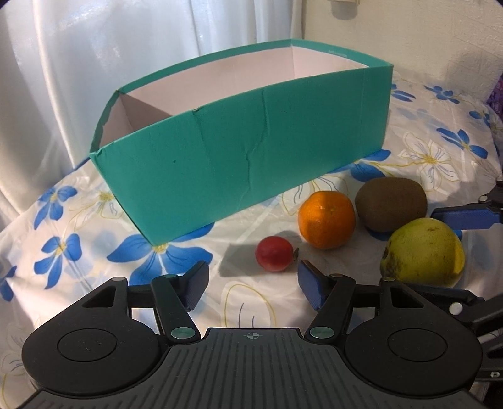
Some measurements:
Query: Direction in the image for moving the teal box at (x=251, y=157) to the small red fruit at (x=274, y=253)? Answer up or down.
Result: down
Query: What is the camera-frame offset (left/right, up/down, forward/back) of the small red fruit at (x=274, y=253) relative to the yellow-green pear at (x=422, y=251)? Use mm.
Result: left 81 millimetres / down 7 millimetres / forward 57 millimetres
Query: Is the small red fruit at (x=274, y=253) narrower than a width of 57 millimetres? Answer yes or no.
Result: yes
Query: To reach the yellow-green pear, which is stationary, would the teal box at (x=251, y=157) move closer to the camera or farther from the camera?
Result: closer
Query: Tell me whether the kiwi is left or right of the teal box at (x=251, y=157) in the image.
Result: right
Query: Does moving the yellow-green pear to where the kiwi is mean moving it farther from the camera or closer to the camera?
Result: farther
